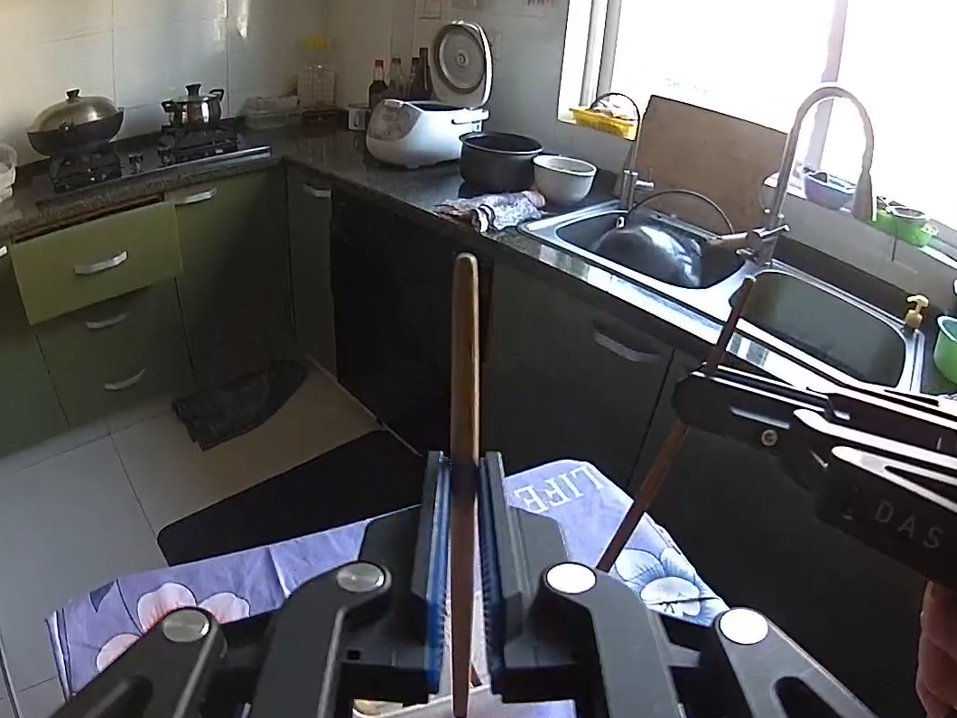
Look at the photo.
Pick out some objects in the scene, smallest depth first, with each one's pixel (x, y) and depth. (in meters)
silver faucet: [863, 204], 0.776 m
stainless steel sink: [800, 319], 1.010 m
black pot: [76, 125], 1.208 m
white bowl: [562, 181], 1.226 m
black pot: [494, 163], 1.268 m
silver faucet: [631, 182], 1.270 m
white rice cooker: [401, 133], 1.388 m
black floor mat: [372, 474], 1.566 m
black floor mat: [213, 415], 1.707 m

